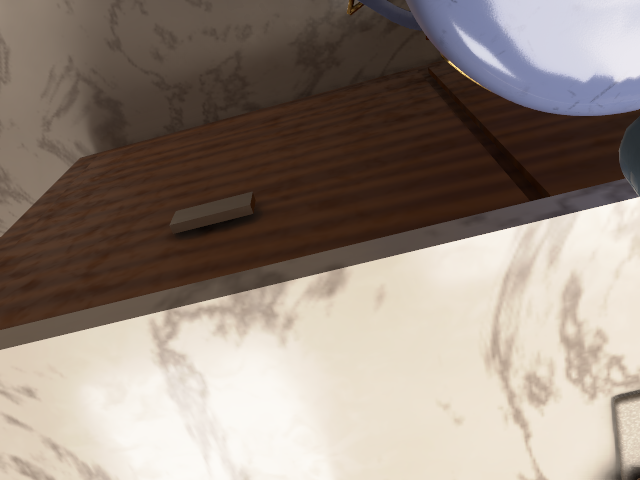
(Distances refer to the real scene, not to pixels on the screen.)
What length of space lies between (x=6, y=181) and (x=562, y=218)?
4.176 ft

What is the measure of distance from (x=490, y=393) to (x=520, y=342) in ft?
0.17

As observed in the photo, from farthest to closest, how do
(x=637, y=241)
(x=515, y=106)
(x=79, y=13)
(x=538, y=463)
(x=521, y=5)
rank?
(x=79, y=13) → (x=515, y=106) → (x=538, y=463) → (x=637, y=241) → (x=521, y=5)

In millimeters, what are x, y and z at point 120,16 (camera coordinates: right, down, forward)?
(-396, -443, 1169)

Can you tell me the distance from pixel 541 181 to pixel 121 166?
743mm

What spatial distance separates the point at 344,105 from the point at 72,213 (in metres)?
0.48

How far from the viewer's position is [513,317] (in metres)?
0.43

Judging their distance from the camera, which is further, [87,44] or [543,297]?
[87,44]

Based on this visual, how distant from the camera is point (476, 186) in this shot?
2.027 ft

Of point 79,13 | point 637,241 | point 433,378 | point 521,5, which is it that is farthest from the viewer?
point 79,13

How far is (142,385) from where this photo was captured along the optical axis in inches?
17.69

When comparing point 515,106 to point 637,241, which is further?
point 515,106

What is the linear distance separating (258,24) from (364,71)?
0.774ft

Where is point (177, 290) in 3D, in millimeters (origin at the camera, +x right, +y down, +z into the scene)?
(-106, 38, 440)

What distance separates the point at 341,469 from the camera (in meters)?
0.50

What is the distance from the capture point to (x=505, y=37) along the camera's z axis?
0.37 m

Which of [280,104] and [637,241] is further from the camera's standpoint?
[280,104]

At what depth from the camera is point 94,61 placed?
47.51 inches

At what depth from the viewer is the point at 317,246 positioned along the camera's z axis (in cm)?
59.2

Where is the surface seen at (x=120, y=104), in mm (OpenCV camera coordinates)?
(-423, -287, 1248)

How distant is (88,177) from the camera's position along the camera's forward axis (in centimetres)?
104.6

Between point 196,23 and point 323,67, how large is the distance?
0.27 m

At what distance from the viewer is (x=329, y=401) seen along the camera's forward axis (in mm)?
462
